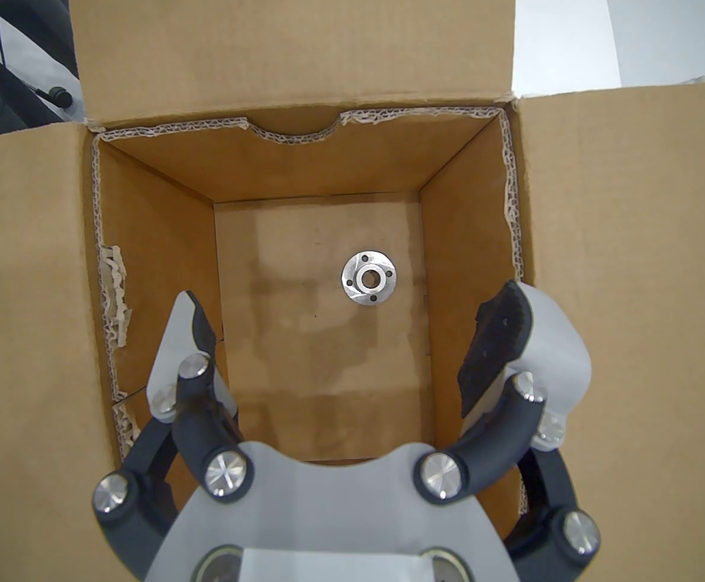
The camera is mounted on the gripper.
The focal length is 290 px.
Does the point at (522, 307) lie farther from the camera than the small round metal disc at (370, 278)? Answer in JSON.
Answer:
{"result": false}
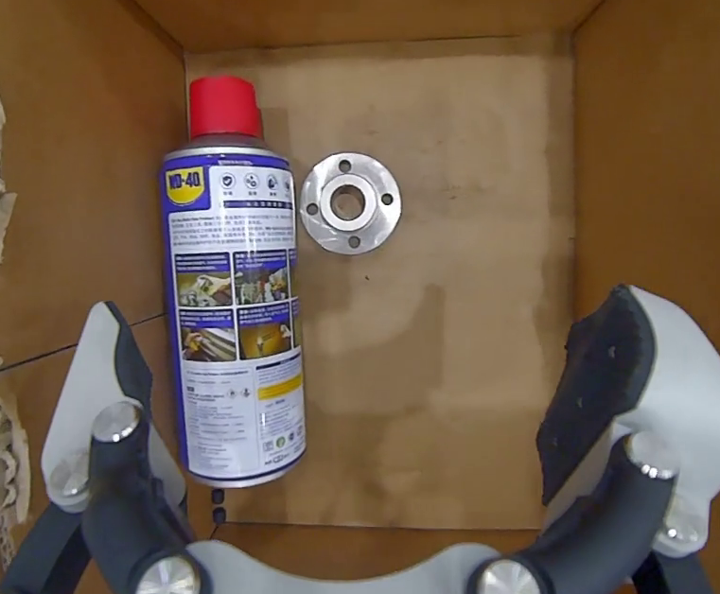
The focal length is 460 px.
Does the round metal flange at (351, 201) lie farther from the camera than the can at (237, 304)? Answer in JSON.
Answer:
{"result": true}
